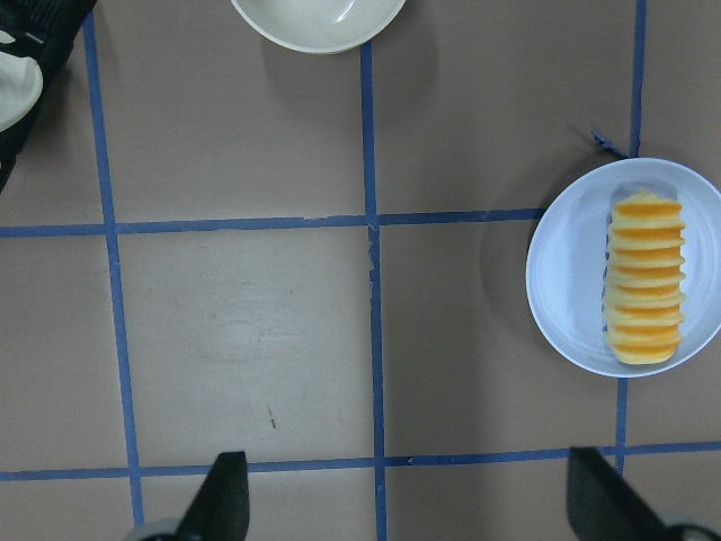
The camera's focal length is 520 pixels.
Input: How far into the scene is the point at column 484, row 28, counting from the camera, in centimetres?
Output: 46.0
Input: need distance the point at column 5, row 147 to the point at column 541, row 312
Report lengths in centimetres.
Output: 49.6
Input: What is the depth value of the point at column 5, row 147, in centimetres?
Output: 44.6
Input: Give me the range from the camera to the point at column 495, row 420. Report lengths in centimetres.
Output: 51.5
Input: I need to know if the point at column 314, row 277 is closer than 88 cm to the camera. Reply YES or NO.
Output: YES.
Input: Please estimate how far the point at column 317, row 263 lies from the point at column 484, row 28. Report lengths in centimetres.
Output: 25.7
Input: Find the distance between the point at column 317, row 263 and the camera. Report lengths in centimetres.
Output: 48.7
